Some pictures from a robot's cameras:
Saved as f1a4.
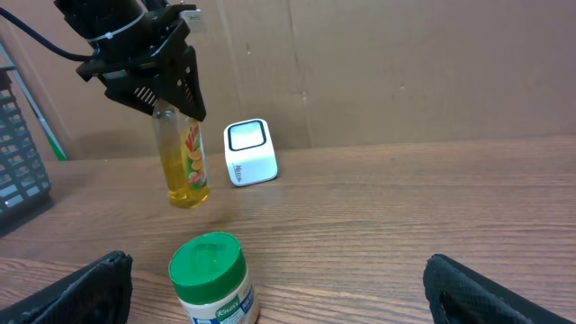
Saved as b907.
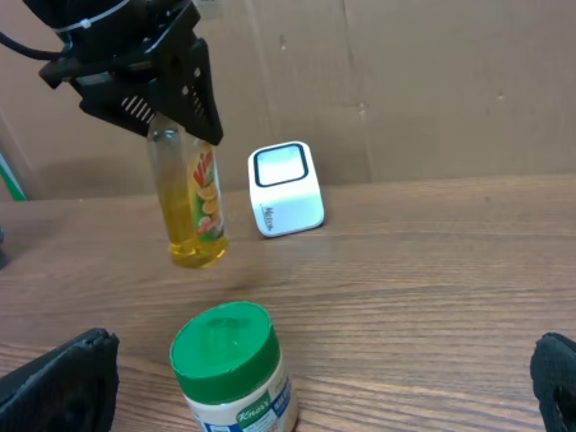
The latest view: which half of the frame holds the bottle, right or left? Left
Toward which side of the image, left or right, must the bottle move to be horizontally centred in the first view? Right
